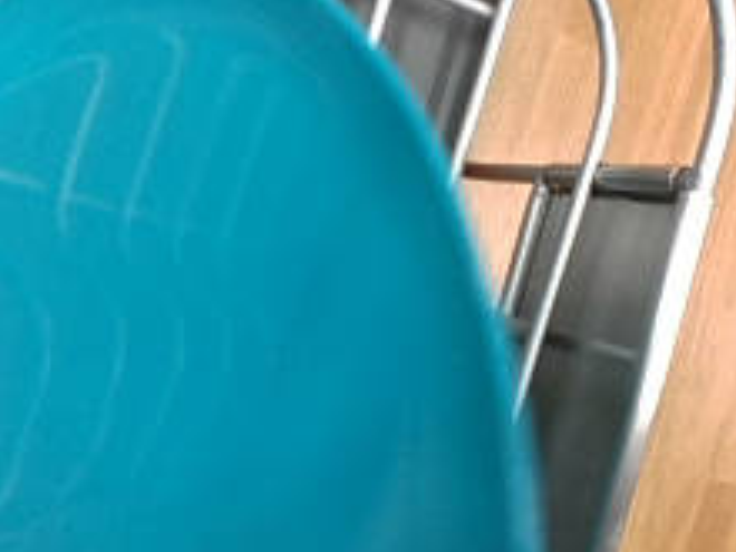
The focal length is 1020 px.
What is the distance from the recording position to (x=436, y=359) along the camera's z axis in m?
0.122

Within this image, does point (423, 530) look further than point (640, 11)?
No

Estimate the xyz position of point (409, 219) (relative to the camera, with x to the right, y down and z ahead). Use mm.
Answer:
(5, -7, 126)

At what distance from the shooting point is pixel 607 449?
20.1cm

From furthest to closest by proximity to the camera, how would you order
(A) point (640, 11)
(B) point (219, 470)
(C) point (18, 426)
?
(A) point (640, 11) > (C) point (18, 426) > (B) point (219, 470)

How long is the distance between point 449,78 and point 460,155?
1.28 inches

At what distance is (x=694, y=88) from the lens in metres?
0.331

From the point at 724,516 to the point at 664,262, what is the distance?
198 millimetres

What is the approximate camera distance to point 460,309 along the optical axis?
0.118 m

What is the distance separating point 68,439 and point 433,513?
0.074 metres

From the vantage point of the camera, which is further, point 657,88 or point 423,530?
point 657,88

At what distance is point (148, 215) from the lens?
0.163 m

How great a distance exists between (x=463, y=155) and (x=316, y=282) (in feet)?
0.376

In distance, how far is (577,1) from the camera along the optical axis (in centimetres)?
31.0

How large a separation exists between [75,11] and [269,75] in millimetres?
41

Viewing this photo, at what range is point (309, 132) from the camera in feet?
0.460

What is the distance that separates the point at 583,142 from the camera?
31.7 cm

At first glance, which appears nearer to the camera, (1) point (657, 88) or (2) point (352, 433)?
(2) point (352, 433)

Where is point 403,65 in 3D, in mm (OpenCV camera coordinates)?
(9, -55, 263)

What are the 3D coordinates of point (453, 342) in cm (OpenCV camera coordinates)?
(1.0, 0.8, 11.9)

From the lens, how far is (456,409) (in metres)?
0.118

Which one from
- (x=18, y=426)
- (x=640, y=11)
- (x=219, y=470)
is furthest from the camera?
(x=640, y=11)
